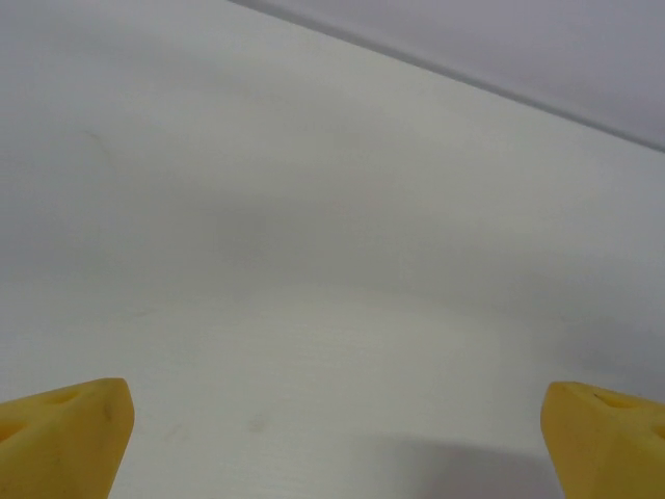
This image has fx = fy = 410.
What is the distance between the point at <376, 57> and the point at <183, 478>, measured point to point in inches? 16.4
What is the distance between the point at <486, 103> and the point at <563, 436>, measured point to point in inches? 17.7
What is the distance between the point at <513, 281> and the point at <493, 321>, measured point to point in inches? 2.0
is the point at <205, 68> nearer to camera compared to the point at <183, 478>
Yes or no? no
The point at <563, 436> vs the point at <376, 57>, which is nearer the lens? point at <563, 436>
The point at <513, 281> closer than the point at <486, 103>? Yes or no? yes
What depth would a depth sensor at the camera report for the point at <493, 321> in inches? 13.3
